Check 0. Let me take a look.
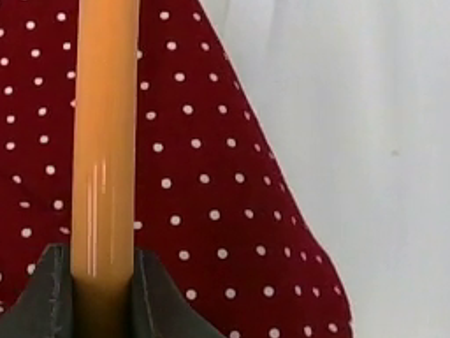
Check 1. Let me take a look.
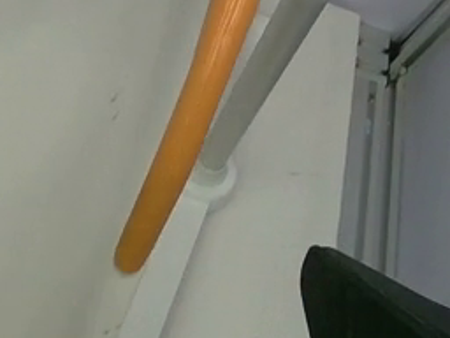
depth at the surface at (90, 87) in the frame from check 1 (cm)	61.4
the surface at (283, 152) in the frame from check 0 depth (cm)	43.7
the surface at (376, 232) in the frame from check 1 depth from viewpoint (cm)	68.0
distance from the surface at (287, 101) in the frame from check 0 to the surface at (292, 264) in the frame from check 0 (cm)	23.0
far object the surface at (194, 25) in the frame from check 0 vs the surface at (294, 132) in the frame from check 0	surface at (294, 132) in the frame from check 0
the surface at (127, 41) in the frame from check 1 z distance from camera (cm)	64.9
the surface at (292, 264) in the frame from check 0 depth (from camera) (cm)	22.7
